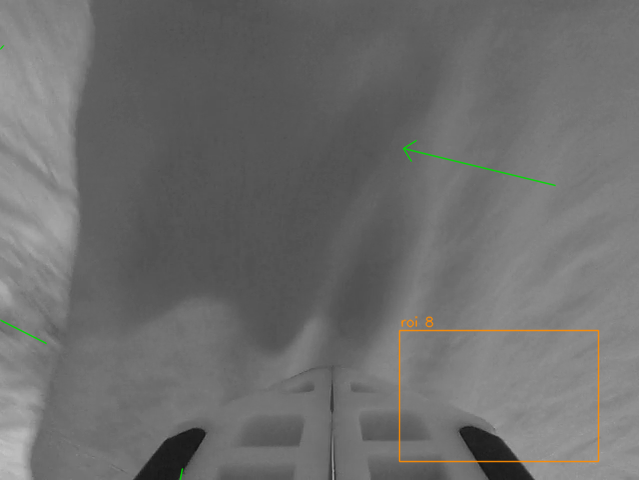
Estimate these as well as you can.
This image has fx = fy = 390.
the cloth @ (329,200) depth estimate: 100 mm
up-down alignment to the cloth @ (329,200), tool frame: up: 38 mm
